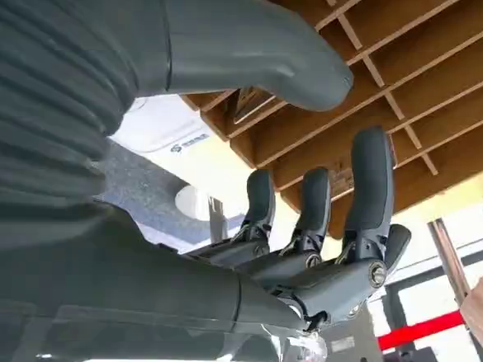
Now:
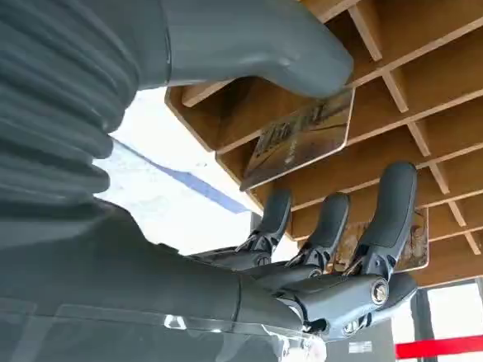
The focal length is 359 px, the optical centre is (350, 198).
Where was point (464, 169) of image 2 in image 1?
[412, 98]
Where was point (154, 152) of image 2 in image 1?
[131, 139]
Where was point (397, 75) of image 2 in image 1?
[349, 20]
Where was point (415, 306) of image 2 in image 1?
[388, 309]
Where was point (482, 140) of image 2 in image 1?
[422, 65]
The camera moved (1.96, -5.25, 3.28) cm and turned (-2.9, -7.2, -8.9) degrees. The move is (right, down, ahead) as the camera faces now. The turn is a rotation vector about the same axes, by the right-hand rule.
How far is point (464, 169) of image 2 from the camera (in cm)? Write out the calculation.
In image 1: (412, 98)
Lens distortion: small
Corrected for the turn = (412, 98) rotated by (2.9, 7.2, 8.9) degrees = (478, 89)
Parallax in y = 89 - 169 = -80 px
Pixels from centre = 89 - 198 = -109 px
Depth = (focal length * move down - pixels from centre * move ahead) / parallax = (359 * (-5.25) - (-109) * 3.28) / (-80) = (-1884.75 - (-357.52)) / (-80) = -1527.23 / (-80) = 19.1 cm
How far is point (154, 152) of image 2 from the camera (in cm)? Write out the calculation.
In image 1: (131, 139)
Lens distortion: small
Corrected for the turn = (131, 139) rotated by (2.9, 7.2, 8.9) degrees = (199, 96)
Parallax in y = 96 - 152 = -56 px
Pixels from centre = 96 - 198 = -102 px
Depth = (focal length * move down - pixels from centre * move ahead) / parallax = (359 * (-5.25) - (-102) * 3.28) / (-56) = (-1884.75 - (-334.56)) / (-56) = -1550.19 / (-56) = 27.7 cm
